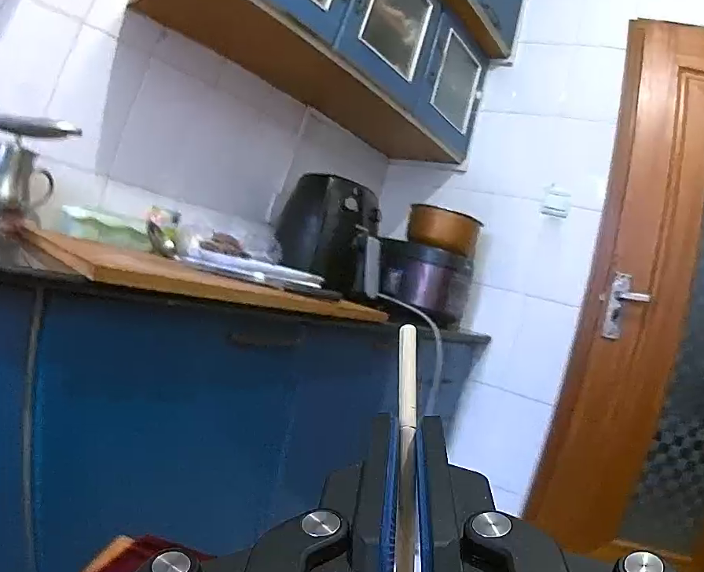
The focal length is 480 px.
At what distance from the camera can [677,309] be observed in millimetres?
1060

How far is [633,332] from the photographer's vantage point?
111.2 cm

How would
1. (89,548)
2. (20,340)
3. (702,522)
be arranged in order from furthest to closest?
(702,522) > (89,548) > (20,340)

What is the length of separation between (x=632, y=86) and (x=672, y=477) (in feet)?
3.752

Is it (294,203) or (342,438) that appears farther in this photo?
(294,203)

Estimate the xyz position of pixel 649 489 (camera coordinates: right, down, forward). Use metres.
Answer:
(0.784, 0.550, 1.041)

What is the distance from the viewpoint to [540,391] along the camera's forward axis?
1318mm

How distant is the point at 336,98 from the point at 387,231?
58.0 centimetres

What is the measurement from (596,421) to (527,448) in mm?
253

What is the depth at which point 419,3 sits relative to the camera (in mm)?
1164

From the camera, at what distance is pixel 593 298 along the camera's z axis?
120.6 centimetres

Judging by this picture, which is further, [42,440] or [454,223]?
[454,223]

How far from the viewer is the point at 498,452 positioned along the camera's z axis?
1365mm

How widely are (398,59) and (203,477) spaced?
3.452 feet

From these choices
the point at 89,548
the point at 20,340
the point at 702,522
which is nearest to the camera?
the point at 20,340

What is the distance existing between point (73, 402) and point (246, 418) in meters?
0.304

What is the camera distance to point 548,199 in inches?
54.30

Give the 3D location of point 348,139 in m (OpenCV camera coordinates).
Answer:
(-0.018, -0.476, 1.534)

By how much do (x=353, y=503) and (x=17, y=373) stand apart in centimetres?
52.4

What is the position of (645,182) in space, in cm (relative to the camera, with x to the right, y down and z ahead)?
(79.1, -29.2, 113.1)

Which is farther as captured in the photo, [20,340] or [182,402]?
[182,402]

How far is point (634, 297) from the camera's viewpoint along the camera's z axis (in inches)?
43.56

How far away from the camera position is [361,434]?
1031mm
